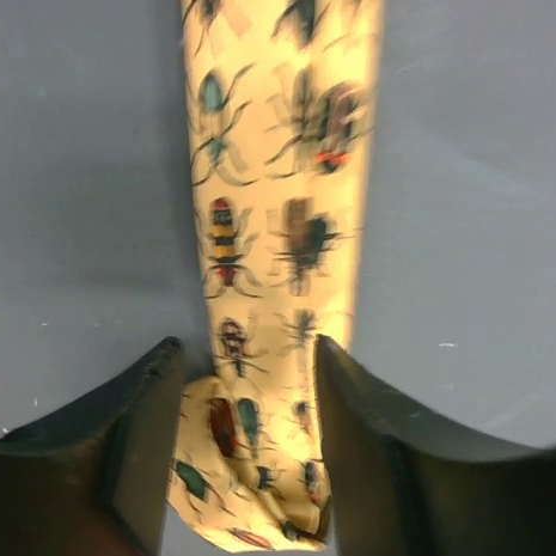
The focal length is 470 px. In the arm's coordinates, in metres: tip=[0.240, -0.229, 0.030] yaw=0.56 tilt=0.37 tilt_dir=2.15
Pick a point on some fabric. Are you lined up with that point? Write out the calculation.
Fabric: at (281, 71)
Where the gripper would land: (247, 334)
Error right in the image ≈ 0.010 m
Error up in the image ≈ 0.080 m
Image right, in the arm's axes = (cos(yaw), sin(yaw)) = (cos(0.56), sin(0.56)) = (0.847, 0.531)
Image up, in the arm's axes = (-sin(yaw), cos(yaw)) = (-0.531, 0.847)
Move = error right · image right + error up · image up = 0.010 · (0.847, 0.531) + 0.080 · (-0.531, 0.847) = (-0.034, 0.073) m
New position = tip + move = (0.240, -0.229) + (-0.034, 0.073) = (0.206, -0.156) m
Distance to move = √((-0.034)² + 0.073²) = 0.081 m
Lined up (within 0.02 m)? 0.081 ≥ 0.02, so no
